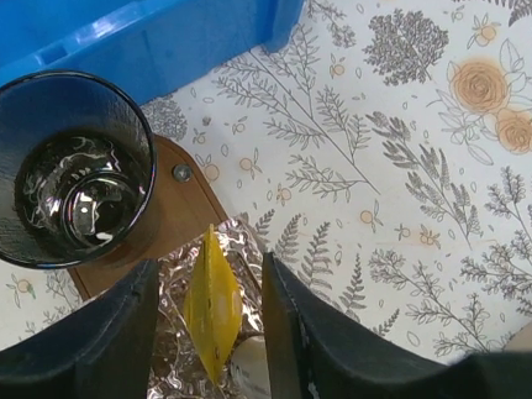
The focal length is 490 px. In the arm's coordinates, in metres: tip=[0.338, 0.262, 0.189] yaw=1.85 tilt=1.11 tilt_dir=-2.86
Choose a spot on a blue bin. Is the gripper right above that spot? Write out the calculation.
Blue bin: at (56, 4)
Going straight down, the gripper lands at: (209, 269)
Gap right in the image ~ -0.117 m
Gap up in the image ~ 0.213 m
Image right, in the arm's axes = (cos(yaw), sin(yaw)) = (cos(1.85), sin(1.85)) = (-0.276, 0.961)
Image up, in the arm's axes = (-sin(yaw), cos(yaw)) = (-0.961, -0.276)
Move = gap right * image right + gap up * image up = -0.117 * (-0.276, 0.961) + 0.213 * (-0.961, -0.276) = (-0.172, -0.171) m
New position = tip + move = (0.338, 0.262) + (-0.172, -0.171) = (0.166, 0.091) m
Length of the move = sqrt((-0.172)**2 + (-0.171)**2) = 0.243 m
Lined up (within 0.02 m)? 0.243 >= 0.02, so no
